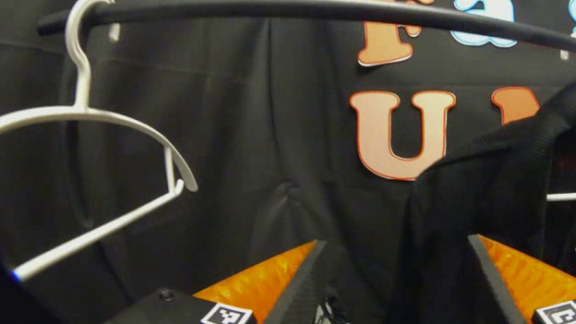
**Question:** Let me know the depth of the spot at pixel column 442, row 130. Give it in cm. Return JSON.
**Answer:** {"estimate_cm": 79}

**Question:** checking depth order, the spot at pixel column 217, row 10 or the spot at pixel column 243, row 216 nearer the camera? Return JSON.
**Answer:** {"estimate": "spot at pixel column 217, row 10"}

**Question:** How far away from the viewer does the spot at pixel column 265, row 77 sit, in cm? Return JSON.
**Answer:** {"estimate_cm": 100}

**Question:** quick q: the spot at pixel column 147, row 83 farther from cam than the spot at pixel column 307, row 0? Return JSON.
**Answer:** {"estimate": true}

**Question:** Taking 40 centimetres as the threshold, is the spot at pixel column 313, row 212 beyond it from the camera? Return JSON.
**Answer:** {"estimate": true}

